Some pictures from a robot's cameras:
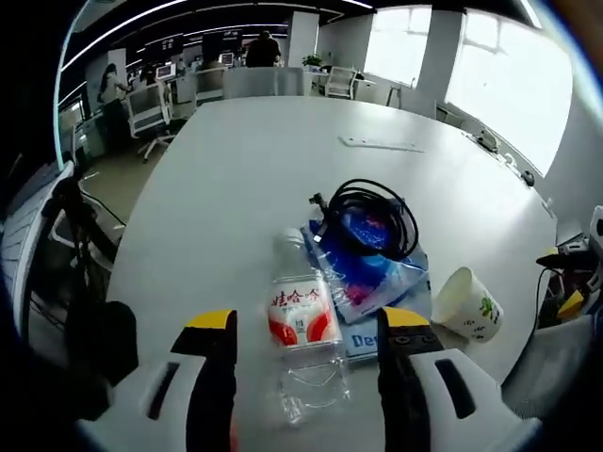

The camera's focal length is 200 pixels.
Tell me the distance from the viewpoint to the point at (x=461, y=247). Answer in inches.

roughly 10.1 inches

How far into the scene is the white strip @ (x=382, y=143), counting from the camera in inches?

roughly 19.5 inches

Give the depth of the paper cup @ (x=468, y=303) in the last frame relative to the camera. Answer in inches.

roughly 5.2 inches

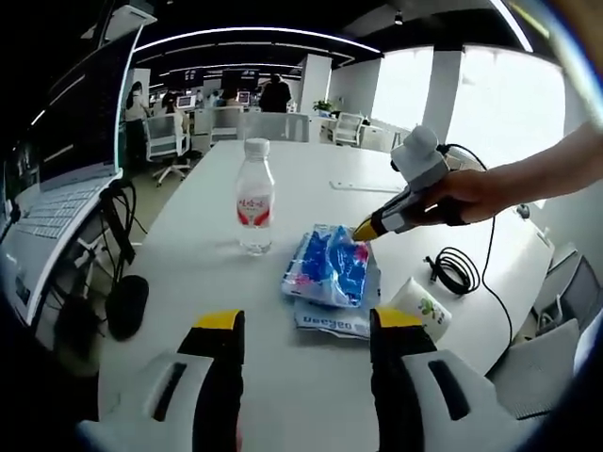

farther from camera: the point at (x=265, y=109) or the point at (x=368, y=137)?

the point at (x=368, y=137)

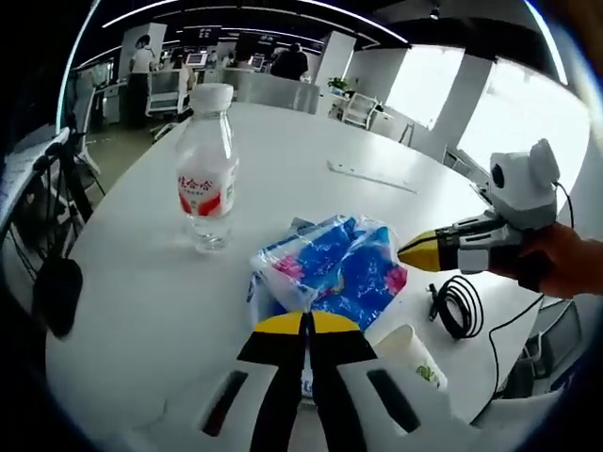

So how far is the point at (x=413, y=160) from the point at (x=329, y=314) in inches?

roughly 37.6 inches

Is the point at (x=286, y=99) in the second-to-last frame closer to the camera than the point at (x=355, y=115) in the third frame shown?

yes

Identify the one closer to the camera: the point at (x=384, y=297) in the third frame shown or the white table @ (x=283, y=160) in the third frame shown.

the point at (x=384, y=297) in the third frame shown

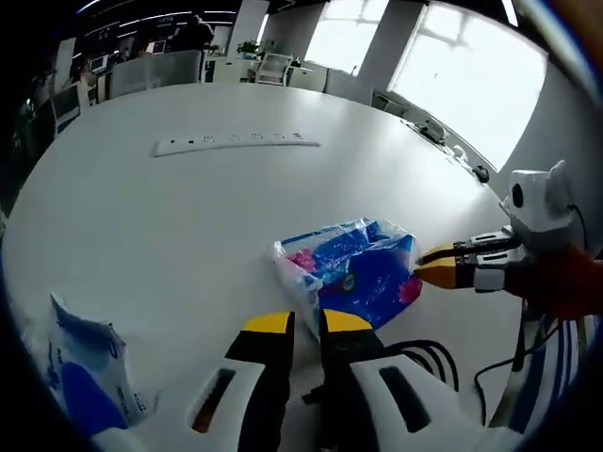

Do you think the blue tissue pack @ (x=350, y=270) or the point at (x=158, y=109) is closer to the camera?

the blue tissue pack @ (x=350, y=270)

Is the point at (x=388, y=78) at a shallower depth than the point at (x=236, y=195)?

no

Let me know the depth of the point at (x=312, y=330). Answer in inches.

roughly 5.2 inches

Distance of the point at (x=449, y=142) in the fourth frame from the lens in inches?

roughly 66.9 inches

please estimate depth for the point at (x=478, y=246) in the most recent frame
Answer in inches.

roughly 5.9 inches

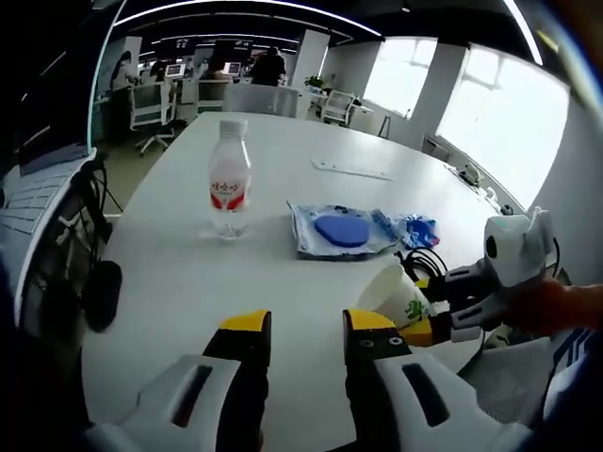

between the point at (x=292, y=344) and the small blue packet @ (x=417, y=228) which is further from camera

the small blue packet @ (x=417, y=228)

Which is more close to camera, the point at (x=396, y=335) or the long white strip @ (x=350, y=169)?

the point at (x=396, y=335)

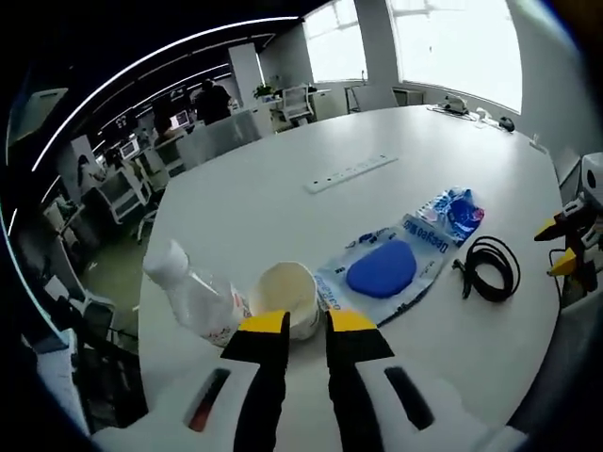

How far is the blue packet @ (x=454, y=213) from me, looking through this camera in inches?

roughly 11.7 inches

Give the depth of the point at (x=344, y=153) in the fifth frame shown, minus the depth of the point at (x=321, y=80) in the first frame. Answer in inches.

-78.4 inches

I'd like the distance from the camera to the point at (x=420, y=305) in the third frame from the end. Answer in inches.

roughly 6.9 inches

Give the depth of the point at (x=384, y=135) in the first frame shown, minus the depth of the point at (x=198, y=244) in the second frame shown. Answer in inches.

9.2 inches

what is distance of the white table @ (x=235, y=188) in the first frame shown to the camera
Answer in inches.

roughly 11.6 inches

